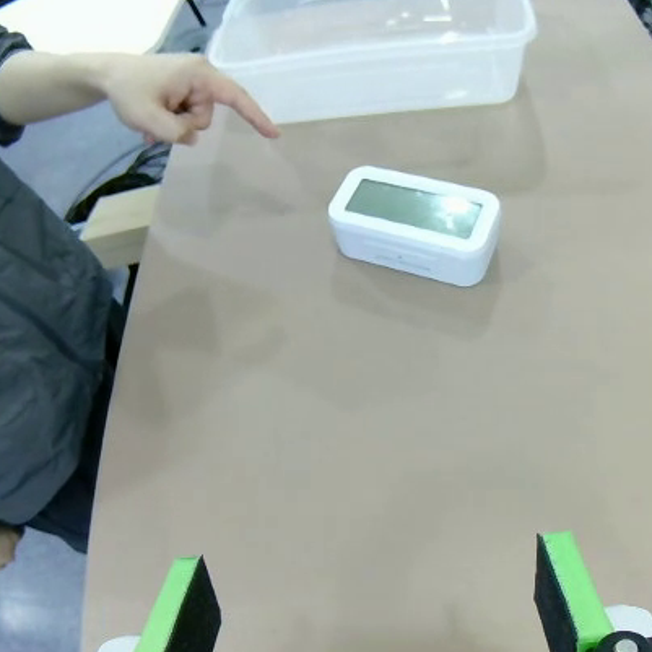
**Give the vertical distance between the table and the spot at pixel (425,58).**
Approx. 8.0cm.

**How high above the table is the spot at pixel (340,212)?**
Approx. 4.7cm.

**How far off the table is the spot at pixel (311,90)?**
Approx. 5.4cm.

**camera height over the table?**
Approx. 41.1cm.

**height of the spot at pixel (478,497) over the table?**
Approx. 0.0cm.

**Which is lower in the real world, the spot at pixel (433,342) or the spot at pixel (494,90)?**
The spot at pixel (433,342).

